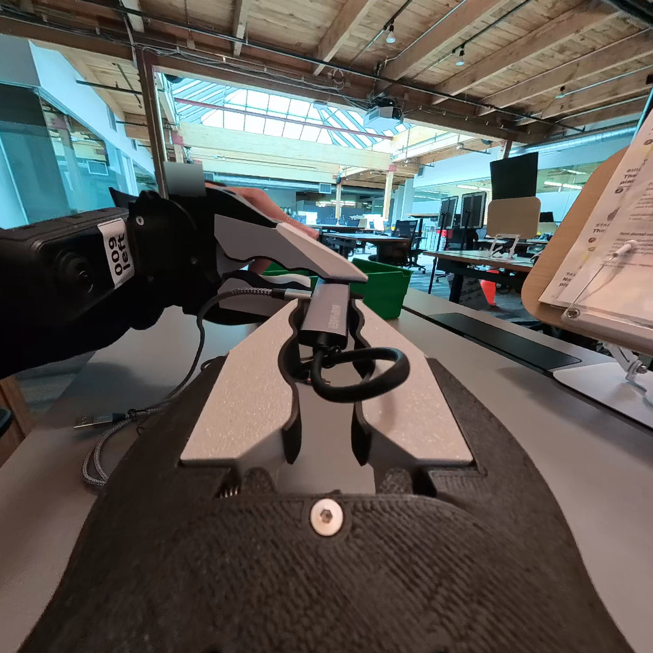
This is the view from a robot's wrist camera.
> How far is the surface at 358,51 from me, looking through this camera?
Approximately 4.31 metres.
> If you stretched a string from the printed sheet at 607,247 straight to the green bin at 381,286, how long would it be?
Approximately 0.30 metres.
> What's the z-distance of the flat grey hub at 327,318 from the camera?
Approximately 0.13 metres.
